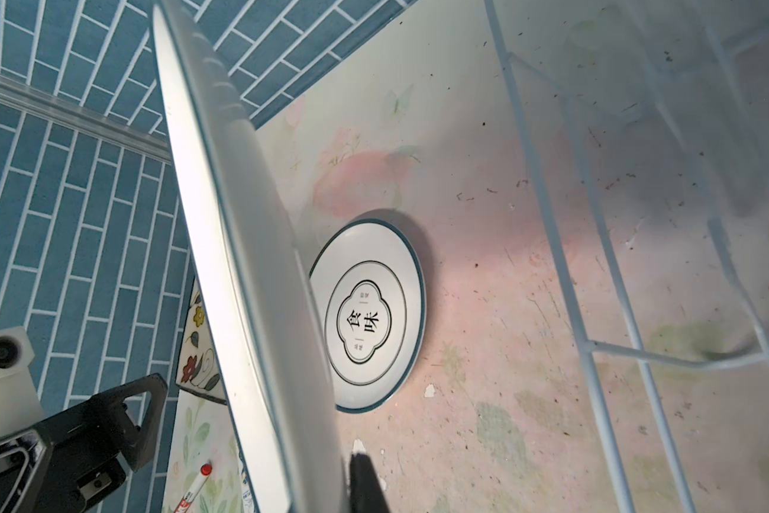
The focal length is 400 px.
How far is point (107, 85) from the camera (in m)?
0.696
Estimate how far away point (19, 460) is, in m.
0.225
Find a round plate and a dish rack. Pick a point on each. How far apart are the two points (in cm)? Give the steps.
Round plate: pixel (368, 287), depth ~ 42.6 cm
Dish rack: pixel (691, 13), depth ~ 25.6 cm
Offset across the image ~ 26.3 cm
Depth offset = 42.6 - 25.6 = 17.0 cm
Total distance = sqrt(offset across the image**2 + depth offset**2) = sqrt(26.3**2 + 17.0**2) = 31.3 cm
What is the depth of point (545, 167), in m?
0.307
